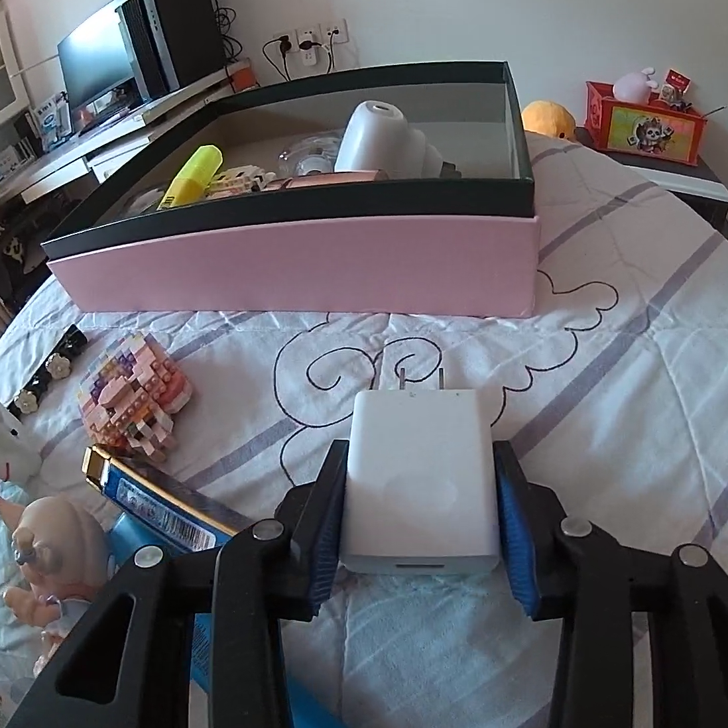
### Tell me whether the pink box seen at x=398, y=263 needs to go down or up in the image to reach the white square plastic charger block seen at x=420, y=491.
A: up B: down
B

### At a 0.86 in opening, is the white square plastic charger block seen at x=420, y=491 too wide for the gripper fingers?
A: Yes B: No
A

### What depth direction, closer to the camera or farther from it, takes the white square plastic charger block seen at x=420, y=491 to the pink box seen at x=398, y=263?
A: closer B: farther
B

